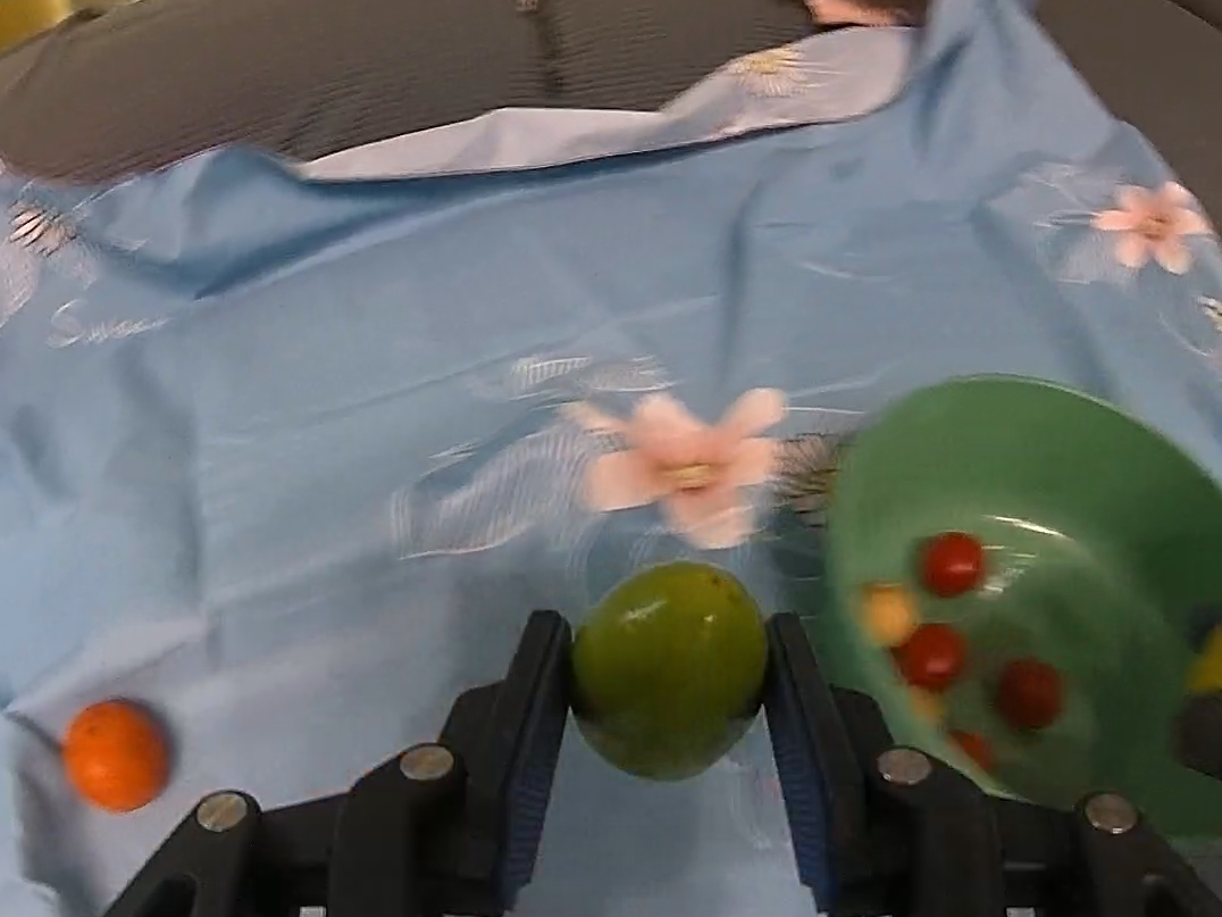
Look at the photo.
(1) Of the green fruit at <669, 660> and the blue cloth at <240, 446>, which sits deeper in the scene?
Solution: The blue cloth.
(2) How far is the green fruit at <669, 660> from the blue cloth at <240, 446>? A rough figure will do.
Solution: 11 in.
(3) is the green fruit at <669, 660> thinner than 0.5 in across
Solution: No.
